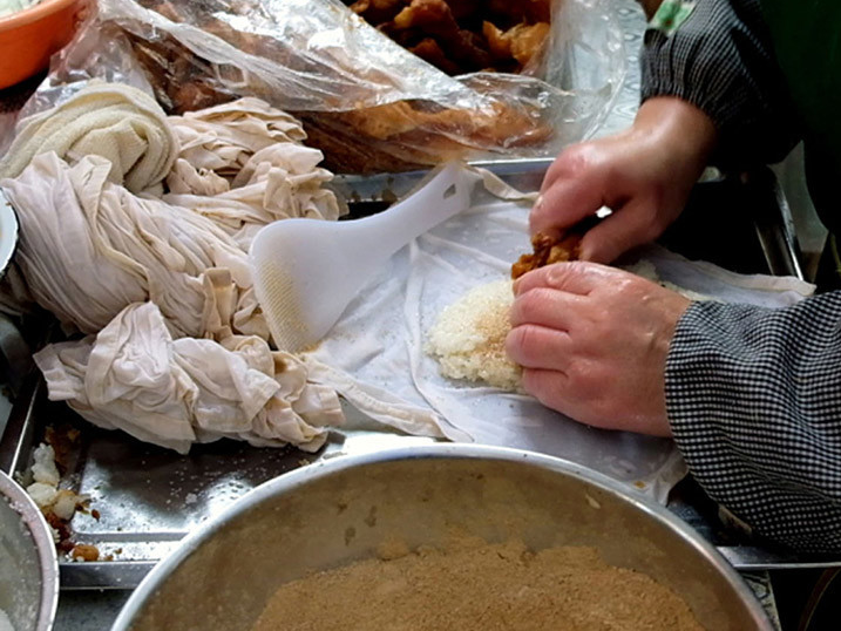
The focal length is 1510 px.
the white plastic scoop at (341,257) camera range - 101.6 centimetres
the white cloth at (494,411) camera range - 95.8 centimetres
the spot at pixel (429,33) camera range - 116.4 centimetres
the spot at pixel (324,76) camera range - 109.2 centimetres
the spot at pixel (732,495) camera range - 87.0 centimetres
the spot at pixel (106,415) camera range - 90.6 centimetres
